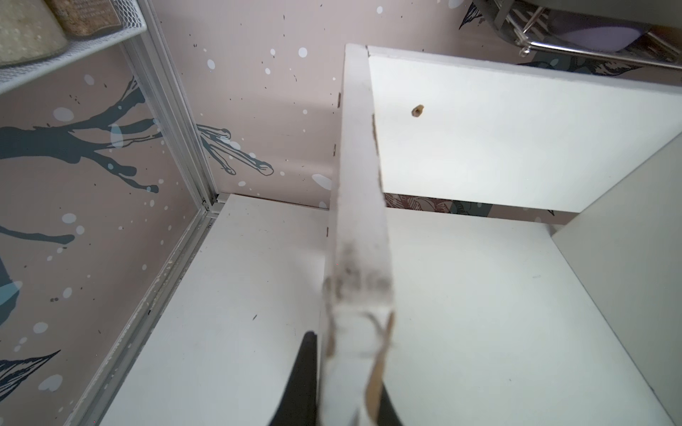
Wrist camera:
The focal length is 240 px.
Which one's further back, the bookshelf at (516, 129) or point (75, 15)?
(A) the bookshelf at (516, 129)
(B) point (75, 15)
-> (B) point (75, 15)
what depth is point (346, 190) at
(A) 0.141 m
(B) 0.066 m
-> (B) 0.066 m
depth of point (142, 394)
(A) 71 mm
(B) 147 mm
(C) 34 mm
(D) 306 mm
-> (D) 306 mm
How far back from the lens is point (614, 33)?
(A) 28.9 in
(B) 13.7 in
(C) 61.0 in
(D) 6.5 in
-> (D) 6.5 in
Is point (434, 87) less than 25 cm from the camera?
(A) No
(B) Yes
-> (B) Yes
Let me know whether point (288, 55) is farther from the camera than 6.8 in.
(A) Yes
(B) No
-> (A) Yes
